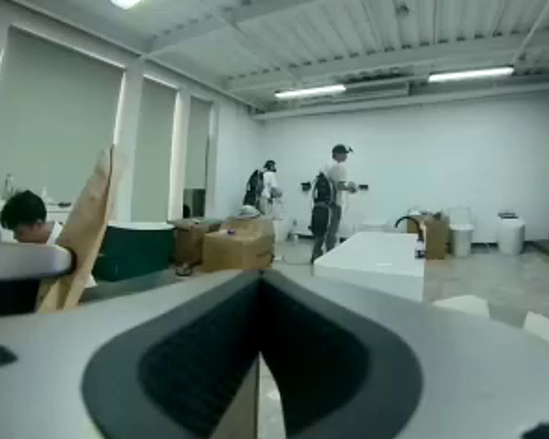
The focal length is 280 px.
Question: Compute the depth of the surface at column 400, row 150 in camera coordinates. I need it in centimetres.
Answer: Approximately 495.3 cm

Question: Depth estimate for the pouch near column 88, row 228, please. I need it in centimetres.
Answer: Approximately 23.4 cm

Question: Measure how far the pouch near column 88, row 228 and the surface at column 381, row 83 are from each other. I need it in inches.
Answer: Approximately 192.4 in

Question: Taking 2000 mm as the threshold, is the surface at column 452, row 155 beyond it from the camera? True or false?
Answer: True

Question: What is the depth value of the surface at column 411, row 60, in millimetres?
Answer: Approximately 3242 mm

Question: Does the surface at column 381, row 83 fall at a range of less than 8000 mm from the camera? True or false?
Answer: True

